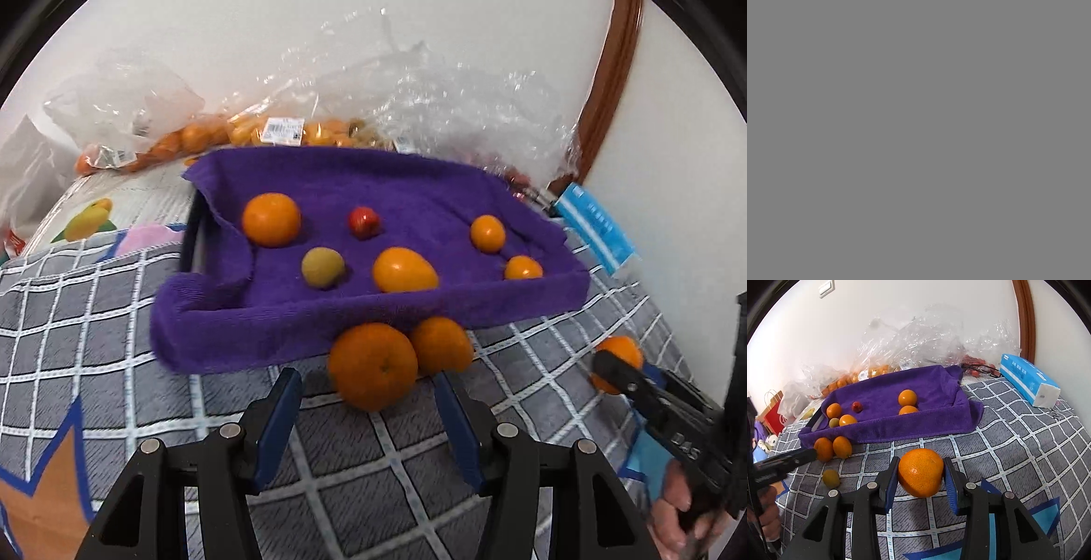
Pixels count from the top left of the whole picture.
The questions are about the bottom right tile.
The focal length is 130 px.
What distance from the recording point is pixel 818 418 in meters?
0.260

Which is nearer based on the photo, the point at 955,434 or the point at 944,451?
the point at 944,451

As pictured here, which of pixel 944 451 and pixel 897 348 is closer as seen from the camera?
pixel 944 451

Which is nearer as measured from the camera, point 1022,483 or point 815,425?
point 1022,483

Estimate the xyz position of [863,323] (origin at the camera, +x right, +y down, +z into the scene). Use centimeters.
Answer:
(-22.4, -39.7, 35.8)

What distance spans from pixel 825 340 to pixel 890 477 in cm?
65.3

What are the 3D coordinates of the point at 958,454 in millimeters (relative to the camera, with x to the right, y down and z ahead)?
(46, 34, 156)

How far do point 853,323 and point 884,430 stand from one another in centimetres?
49.6

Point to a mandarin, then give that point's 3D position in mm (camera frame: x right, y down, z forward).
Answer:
(920,472), at (-1, 34, 94)

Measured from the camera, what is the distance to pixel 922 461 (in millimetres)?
99

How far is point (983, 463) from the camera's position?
13.8cm

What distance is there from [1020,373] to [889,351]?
0.394 meters

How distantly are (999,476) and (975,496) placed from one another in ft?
0.257

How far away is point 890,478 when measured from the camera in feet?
0.281

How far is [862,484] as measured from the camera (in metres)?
0.141

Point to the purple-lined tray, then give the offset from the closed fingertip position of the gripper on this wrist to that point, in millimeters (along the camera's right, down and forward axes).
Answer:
(884, 428), offset (-52, -34, 51)

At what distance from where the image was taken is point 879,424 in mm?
176

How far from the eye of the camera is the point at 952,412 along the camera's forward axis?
0.559 ft

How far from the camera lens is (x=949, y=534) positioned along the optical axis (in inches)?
3.42
